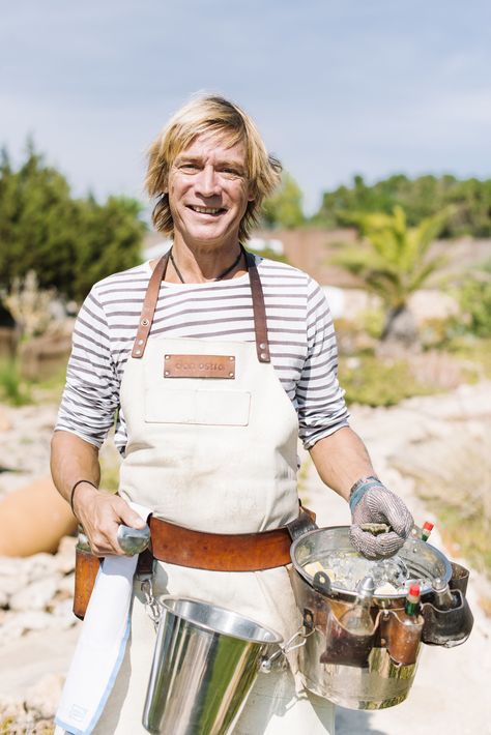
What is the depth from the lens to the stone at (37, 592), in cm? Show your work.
Edge pixels: (9, 606), (58, 587)
True span across the view ≈ 28.8 cm
Apparent span = √((58 - 9)² + (606 - 587)²) = 53 px
Focal length ≈ 790 px
Depth = focal length × true span / apparent span = 790 × 28.8 / 53 = 429.3 cm
